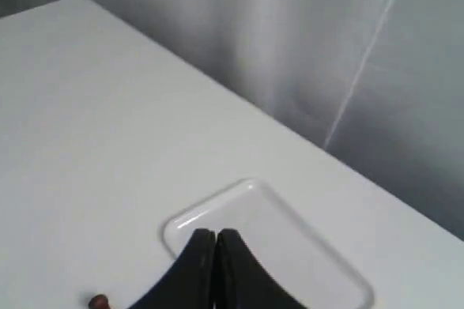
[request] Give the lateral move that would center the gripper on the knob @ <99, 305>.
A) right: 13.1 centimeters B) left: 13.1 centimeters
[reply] B
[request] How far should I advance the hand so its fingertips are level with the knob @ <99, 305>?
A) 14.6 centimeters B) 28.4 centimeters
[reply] B
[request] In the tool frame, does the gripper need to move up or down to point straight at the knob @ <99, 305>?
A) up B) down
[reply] B
